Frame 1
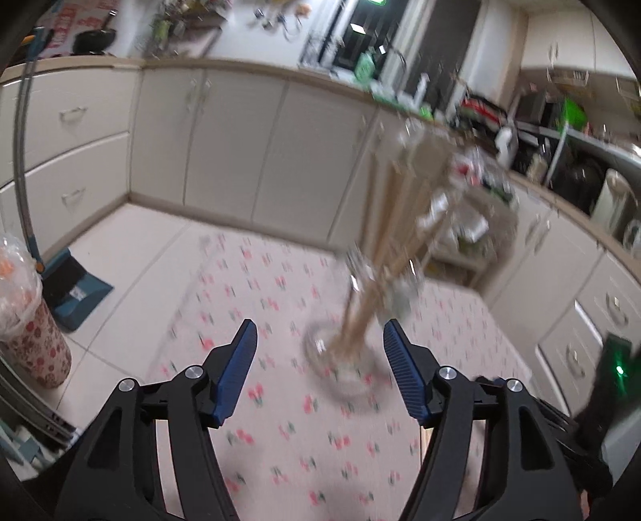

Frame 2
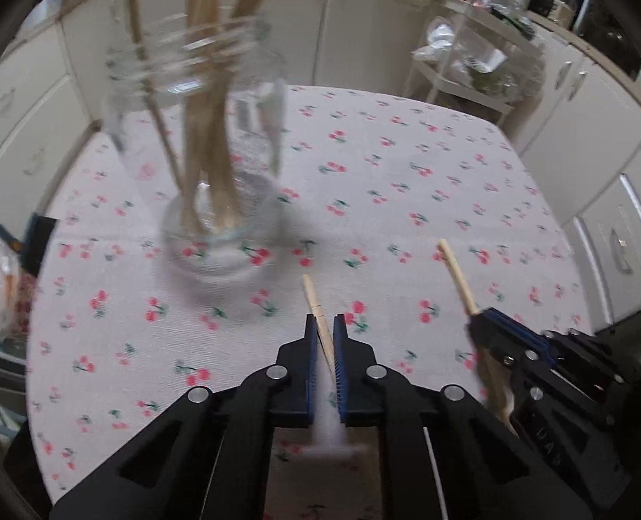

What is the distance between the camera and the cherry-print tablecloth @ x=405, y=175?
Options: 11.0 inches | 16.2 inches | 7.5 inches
7.5 inches
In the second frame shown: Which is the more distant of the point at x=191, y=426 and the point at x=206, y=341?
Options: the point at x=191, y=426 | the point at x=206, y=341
the point at x=206, y=341
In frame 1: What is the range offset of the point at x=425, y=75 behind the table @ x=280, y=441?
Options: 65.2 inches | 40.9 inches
40.9 inches
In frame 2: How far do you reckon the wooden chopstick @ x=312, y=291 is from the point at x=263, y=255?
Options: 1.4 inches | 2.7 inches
1.4 inches
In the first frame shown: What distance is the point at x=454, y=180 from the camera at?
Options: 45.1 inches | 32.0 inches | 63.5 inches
32.0 inches
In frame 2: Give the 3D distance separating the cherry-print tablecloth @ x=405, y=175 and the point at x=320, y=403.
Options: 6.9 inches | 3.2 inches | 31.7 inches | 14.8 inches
6.9 inches
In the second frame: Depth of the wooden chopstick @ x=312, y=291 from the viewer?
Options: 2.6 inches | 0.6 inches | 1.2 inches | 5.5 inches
5.5 inches
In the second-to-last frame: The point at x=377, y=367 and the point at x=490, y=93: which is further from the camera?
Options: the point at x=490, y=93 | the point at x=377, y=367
the point at x=490, y=93
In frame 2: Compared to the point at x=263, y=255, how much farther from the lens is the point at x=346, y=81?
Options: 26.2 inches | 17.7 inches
26.2 inches
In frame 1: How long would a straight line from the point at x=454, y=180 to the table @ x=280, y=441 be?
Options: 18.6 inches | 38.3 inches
38.3 inches
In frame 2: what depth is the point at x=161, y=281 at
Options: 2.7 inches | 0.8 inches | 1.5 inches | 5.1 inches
5.1 inches
